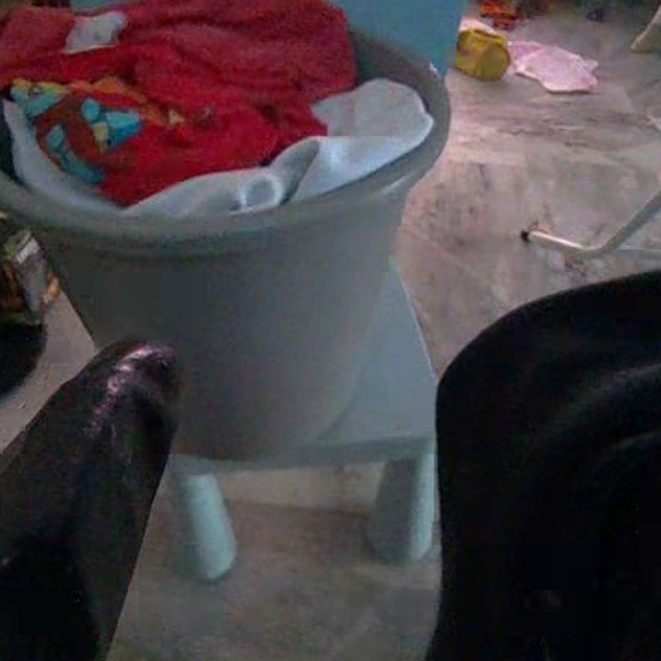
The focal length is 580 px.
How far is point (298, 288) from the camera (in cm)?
33.5
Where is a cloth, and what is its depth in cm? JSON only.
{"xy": [223, 77], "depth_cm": 35.5}
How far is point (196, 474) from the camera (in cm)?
59.5
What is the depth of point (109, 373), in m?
0.079
